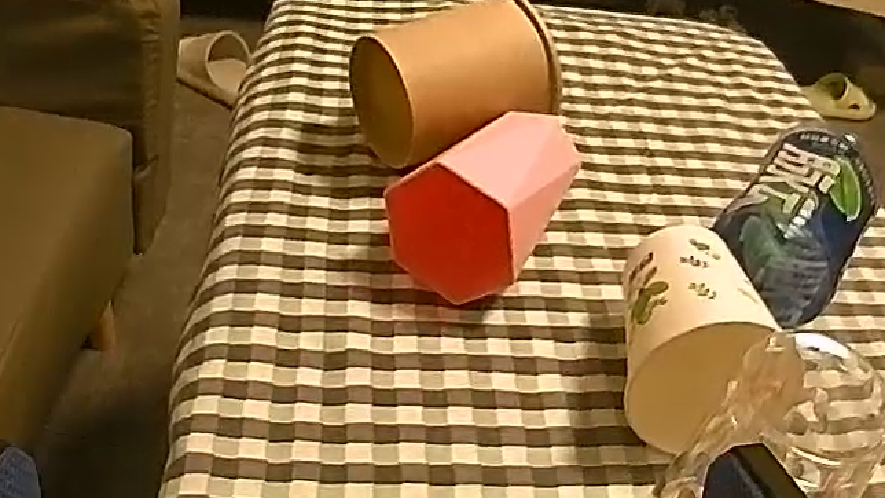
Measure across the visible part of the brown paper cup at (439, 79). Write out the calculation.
Real size ≈ 11.1 cm
Edges: (357, 111), (548, 39)
Size in pixels = √((548 - 357)² + (111 - 39)²) = 204 px
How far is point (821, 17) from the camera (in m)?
1.779
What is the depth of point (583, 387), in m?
0.347
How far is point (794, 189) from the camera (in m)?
0.358
